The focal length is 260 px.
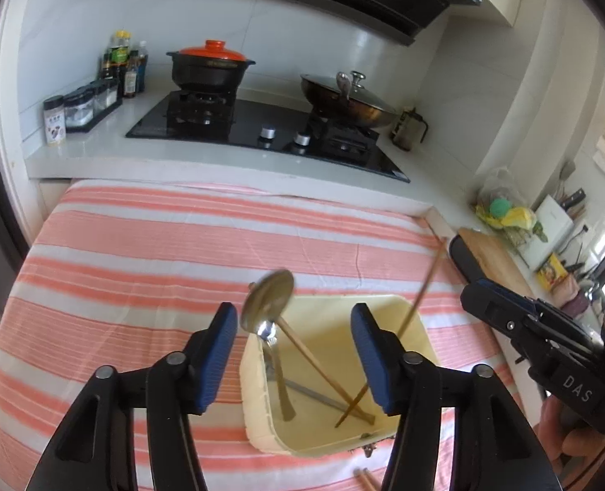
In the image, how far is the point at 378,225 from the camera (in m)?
0.556

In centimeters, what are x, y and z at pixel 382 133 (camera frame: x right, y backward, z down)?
(36.5, -104.0, -50.5)

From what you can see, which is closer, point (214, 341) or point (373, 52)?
point (214, 341)

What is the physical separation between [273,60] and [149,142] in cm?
61.3

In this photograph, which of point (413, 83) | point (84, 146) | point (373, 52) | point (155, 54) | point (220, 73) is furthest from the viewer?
point (413, 83)

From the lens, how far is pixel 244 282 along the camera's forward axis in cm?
34.2

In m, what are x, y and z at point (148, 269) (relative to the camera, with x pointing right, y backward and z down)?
(-0.209, -0.301, 0.033)

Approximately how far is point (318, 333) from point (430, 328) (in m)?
0.247

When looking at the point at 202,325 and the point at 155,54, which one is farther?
the point at 155,54

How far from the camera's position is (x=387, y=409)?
2.67 inches

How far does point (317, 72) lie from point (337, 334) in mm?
948

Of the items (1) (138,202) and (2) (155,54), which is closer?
(1) (138,202)

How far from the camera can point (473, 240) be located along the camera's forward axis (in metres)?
0.528

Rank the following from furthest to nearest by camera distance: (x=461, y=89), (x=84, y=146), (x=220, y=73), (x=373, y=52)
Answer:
(x=373, y=52) → (x=461, y=89) → (x=220, y=73) → (x=84, y=146)

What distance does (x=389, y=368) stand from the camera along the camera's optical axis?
0.077 meters

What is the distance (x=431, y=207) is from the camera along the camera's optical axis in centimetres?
63.4

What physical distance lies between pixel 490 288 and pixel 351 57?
3.322ft

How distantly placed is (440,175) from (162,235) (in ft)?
3.052

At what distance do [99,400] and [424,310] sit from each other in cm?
46.2

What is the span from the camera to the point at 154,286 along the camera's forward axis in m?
0.286

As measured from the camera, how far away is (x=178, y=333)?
258mm

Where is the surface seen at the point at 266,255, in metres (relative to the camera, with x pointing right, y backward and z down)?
(-0.055, -0.392, 0.015)

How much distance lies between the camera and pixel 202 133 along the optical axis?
51.0cm
